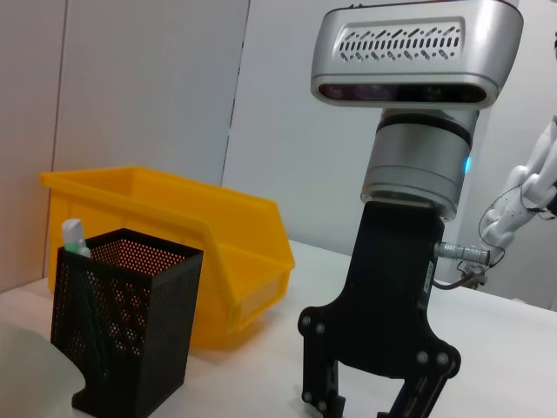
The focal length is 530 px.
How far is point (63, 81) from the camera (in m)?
0.521
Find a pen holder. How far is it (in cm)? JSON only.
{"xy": [123, 313], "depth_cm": 33.6}
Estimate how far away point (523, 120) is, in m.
2.393
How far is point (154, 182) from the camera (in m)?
0.598
